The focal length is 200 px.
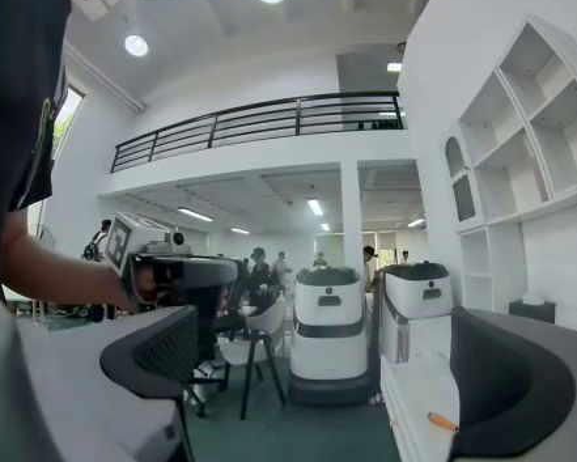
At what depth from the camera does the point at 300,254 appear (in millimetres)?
5697

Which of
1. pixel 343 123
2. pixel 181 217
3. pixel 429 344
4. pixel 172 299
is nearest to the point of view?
pixel 172 299

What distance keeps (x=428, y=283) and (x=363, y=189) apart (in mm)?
2364

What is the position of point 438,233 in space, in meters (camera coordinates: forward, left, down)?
(1.593, -1.455, 0.052)

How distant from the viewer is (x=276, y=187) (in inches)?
143.14

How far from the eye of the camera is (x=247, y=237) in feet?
20.113

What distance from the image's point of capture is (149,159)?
130.10 inches

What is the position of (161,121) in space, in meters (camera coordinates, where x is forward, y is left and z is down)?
(3.620, 2.804, -2.253)

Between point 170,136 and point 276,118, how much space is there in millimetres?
2066

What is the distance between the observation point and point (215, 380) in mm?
1497

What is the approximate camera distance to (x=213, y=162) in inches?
107.63

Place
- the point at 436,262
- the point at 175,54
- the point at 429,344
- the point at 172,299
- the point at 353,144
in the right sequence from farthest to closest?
1. the point at 175,54
2. the point at 353,144
3. the point at 436,262
4. the point at 429,344
5. the point at 172,299

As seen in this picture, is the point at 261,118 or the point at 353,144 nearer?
the point at 353,144

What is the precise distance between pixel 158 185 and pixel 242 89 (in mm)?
2308

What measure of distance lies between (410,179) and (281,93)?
2.769m

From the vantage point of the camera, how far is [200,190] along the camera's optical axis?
388.4 cm

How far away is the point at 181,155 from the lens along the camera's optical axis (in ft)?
9.563

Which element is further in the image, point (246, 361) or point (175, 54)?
point (175, 54)

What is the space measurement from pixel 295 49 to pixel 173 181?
331.2 cm

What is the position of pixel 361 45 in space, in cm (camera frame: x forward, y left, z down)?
(266.3, -126.1, -354.6)

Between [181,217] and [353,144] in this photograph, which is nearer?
[353,144]

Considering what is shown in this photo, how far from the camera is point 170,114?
3.581 metres

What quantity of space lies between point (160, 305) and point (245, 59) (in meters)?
4.632
